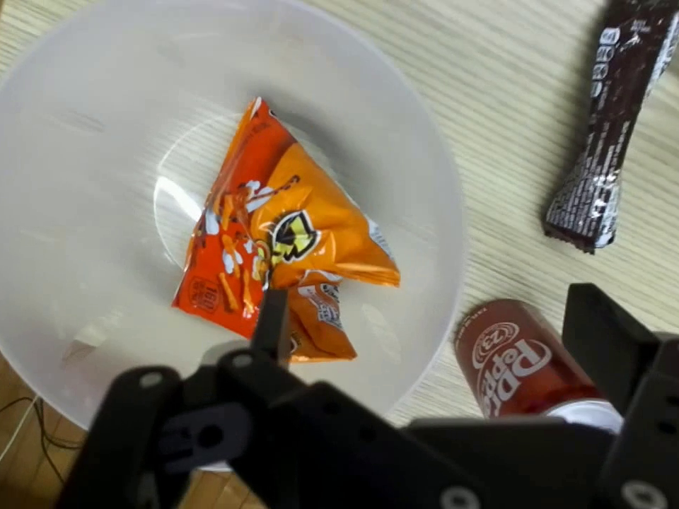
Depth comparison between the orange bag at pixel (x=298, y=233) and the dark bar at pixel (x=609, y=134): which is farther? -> dark bar
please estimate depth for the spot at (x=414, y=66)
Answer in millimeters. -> 268
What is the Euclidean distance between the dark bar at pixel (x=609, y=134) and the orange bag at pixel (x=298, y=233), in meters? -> 0.165
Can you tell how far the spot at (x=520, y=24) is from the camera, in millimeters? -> 264
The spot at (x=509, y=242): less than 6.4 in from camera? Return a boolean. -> false
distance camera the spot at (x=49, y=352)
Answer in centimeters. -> 22.1
